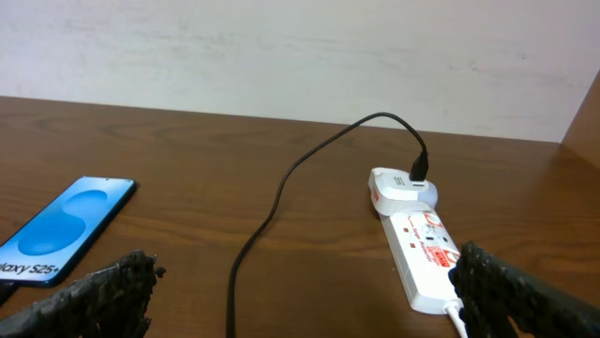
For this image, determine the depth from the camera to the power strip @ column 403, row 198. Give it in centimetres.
33.2

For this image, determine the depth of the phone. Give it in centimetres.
28.0

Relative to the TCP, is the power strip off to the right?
yes

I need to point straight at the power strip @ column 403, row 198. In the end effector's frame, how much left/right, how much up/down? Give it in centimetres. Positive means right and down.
[11.5, 9.7]

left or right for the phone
left

